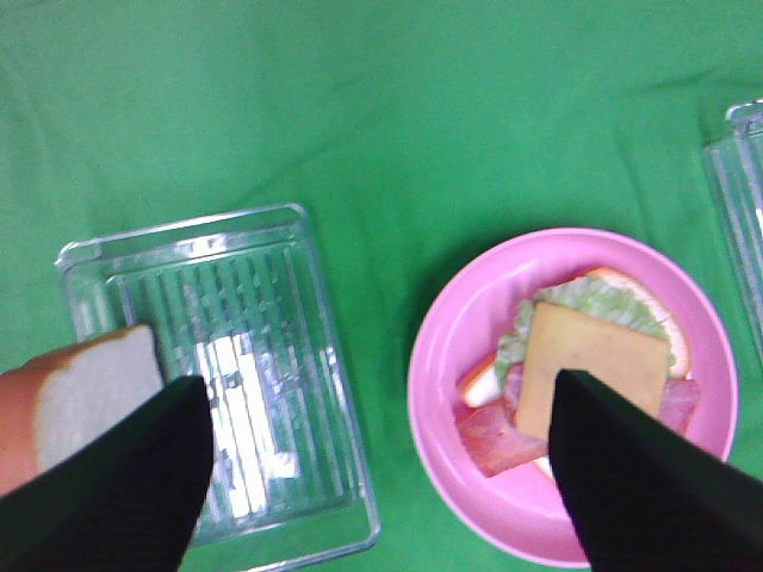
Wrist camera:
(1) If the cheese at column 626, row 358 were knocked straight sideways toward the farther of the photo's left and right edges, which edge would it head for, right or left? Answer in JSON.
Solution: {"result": "left"}
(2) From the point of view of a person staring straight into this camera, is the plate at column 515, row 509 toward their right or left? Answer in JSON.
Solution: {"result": "left"}
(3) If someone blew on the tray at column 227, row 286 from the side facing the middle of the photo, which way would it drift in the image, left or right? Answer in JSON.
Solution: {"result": "left"}
